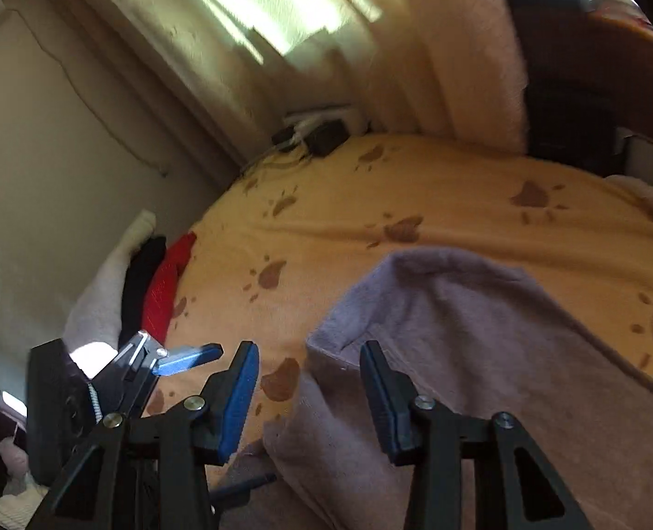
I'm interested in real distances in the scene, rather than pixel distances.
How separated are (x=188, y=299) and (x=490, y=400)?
0.38 m

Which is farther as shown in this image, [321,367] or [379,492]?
[321,367]

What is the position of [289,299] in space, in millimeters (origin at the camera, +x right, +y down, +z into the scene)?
(-36, 33, 272)

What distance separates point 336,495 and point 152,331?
33.2 cm

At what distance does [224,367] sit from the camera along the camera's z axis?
0.25m

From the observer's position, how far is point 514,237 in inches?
7.47

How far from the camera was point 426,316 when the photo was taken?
0.18 meters

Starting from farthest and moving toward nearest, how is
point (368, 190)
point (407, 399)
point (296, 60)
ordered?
point (296, 60) → point (368, 190) → point (407, 399)

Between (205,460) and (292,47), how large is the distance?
50.7 cm

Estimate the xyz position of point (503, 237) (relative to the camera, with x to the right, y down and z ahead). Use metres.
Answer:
(0.143, -0.023, 0.196)

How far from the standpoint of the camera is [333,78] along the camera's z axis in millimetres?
382

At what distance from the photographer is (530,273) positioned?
16.8 cm

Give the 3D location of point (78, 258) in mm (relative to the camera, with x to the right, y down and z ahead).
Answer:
(-1045, -40, 864)

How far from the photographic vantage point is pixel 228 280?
1.141ft

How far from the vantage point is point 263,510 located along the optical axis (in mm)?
137

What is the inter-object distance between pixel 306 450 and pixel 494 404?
0.11 meters

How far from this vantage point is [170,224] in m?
1.10

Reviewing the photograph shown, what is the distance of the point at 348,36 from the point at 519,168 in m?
0.24

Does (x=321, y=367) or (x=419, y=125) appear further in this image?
(x=419, y=125)

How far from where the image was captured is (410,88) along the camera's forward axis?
27.0 centimetres

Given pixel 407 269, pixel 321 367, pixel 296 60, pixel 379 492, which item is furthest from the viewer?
pixel 296 60

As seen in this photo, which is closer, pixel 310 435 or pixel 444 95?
pixel 310 435

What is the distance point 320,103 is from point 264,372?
1.523ft
